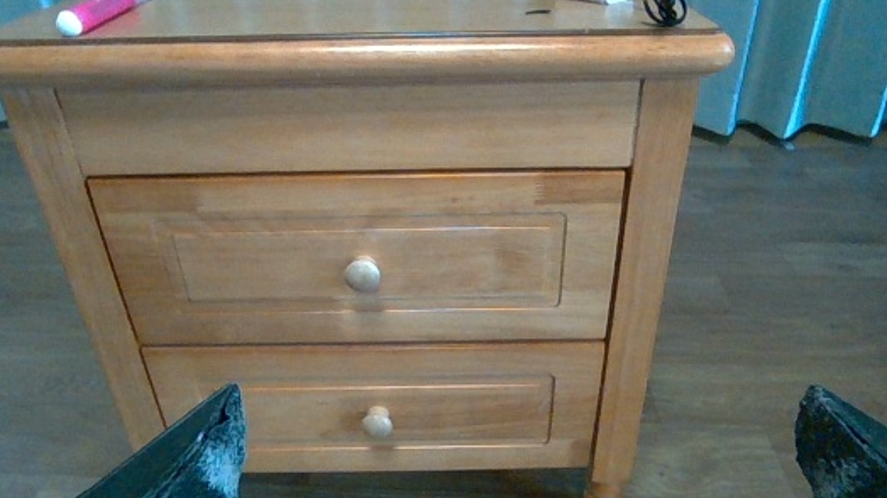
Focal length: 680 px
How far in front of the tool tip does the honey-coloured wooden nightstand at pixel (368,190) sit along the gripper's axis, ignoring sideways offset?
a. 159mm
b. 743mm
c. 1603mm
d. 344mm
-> d
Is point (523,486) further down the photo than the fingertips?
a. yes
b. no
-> a
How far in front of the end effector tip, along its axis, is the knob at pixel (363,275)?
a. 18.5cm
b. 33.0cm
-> b
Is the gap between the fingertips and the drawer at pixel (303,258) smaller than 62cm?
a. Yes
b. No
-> a
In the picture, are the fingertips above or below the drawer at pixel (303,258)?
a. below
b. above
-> a
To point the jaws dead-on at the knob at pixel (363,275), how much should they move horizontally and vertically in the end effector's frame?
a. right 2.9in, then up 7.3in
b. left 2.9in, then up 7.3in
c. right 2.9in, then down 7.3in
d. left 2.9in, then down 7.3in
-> d
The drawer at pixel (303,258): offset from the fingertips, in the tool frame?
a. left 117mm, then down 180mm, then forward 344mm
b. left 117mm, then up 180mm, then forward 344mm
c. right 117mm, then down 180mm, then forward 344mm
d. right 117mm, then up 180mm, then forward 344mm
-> a
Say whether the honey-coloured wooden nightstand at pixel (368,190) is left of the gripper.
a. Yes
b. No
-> a
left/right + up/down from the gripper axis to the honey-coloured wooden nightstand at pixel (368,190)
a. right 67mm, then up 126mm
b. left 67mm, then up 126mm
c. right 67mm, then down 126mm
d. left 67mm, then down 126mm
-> d
